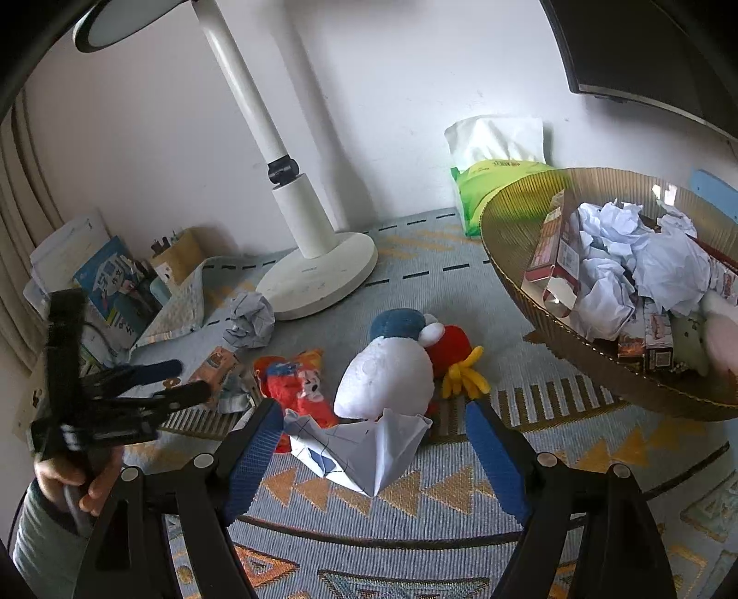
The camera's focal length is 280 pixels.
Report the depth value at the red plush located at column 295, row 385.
The camera is 18.1 centimeters from the red plush located at column 295, row 385.
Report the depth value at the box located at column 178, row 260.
The camera is 36.1 centimeters from the box located at column 178, row 260.
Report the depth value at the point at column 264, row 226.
The camera is 40.0 centimeters from the point at column 264, row 226.
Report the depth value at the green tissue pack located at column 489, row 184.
The camera is 24.5 centimeters from the green tissue pack located at column 489, row 184.
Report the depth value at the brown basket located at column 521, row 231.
The camera is 18.9 centimeters from the brown basket located at column 521, row 231.
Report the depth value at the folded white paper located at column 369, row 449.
The camera is 11.1 centimeters from the folded white paper located at column 369, row 449.
